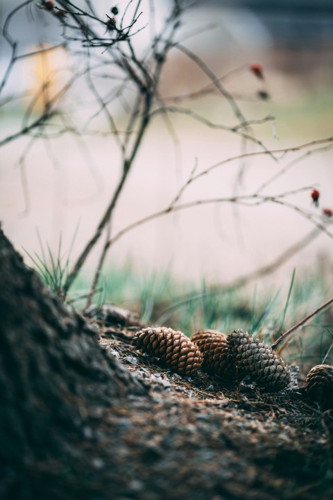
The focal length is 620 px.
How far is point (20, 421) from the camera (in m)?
0.564
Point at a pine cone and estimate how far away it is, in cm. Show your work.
Position in the image: (170, 348)
Opposite edges: (137, 332), (200, 364)
Apparent span = sqrt((200 - 137)^2 + (364 - 332)^2) = 71 px
Real span ≈ 8.8 cm
Distance = focal length * real span / apparent span = 620 * 8.8 / 71 = 76.8 cm
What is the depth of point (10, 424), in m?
0.562
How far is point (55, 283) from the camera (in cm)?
83.6
